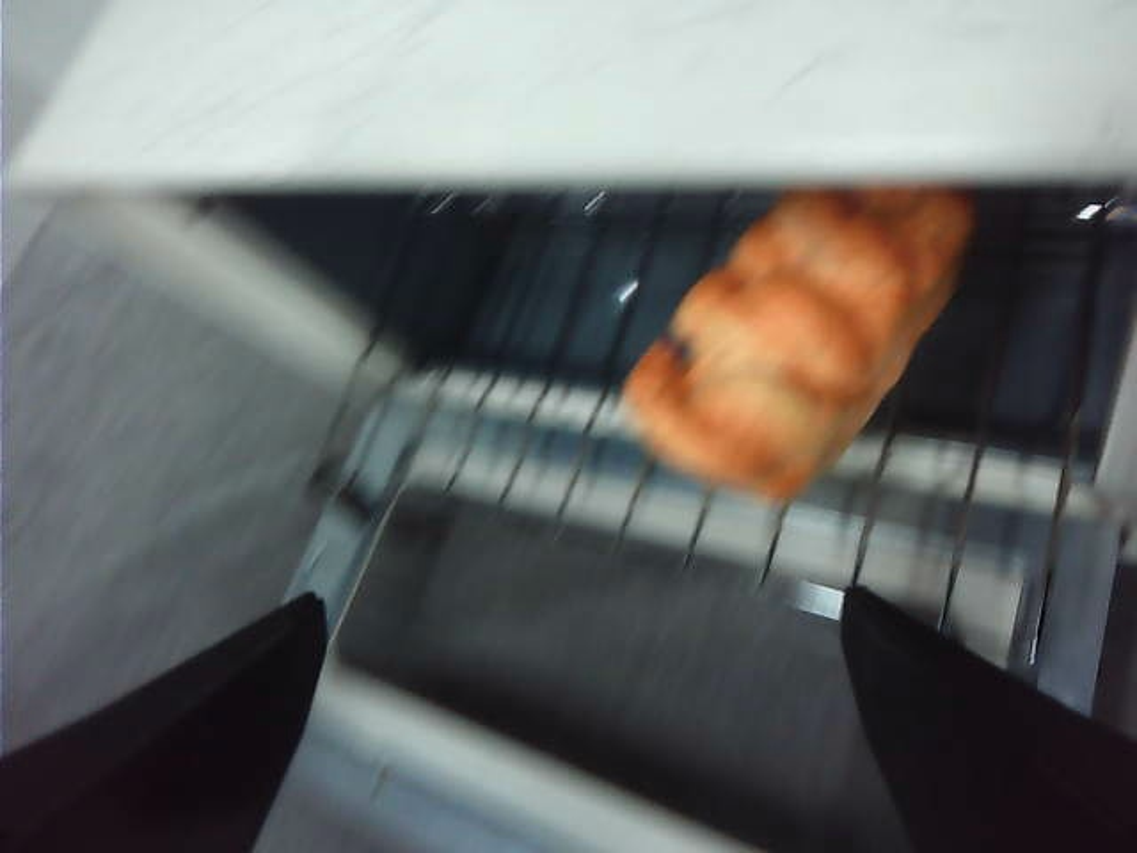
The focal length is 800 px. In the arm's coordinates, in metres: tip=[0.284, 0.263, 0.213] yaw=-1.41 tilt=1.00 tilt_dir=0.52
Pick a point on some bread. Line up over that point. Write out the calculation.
Bread: at (784, 350)
Spot straight below the gripper: (855, 771)
Error right in the image ~ 0.024 m, after correcting for the viewing angle (in raw pixels, the point is left of the landing spot)
Error up in the image ~ 0.078 m
Image right, in the arm's axes = (cos(yaw), sin(yaw)) = (cos(-1.41), sin(-1.41)) = (0.160, -0.987)
Image up, in the arm's axes = (-sin(yaw), cos(yaw)) = (0.987, 0.160)
Move = error right * image right + error up * image up = 0.024 * (0.160, -0.987) + 0.078 * (0.987, 0.160) = (0.081, -0.011) m
New position = tip + move = (0.284, 0.263) + (0.081, -0.011) = (0.365, 0.252) m
Distance to move = sqrt(0.081**2 + (-0.011)**2) = 0.082 m
Lined up before the move (within 0.02 m)? 0.082 >= 0.02, so no
